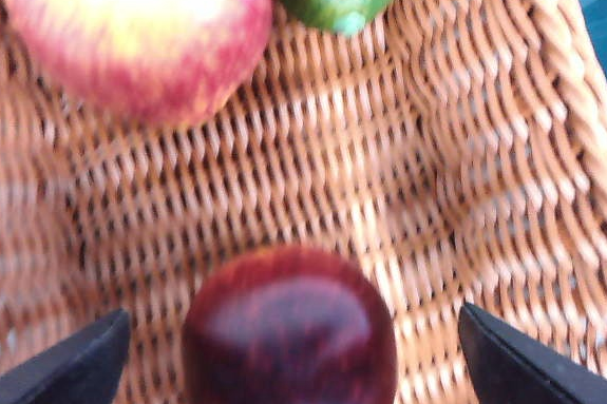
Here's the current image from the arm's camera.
Question: If only the left half of the picture were kept, would the apple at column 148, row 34 be cropped out?
A) no
B) yes
Answer: A

Question: If arms enter from the left and right edges of the photo and the nearer arm always does the grasp, should the right arm take the apple?
A) yes
B) no
Answer: B

Question: Pushing the basket at column 441, row 146 from its left side in the image, would it travel toward the middle or the edge of the photo?
A) the edge
B) the middle
Answer: A

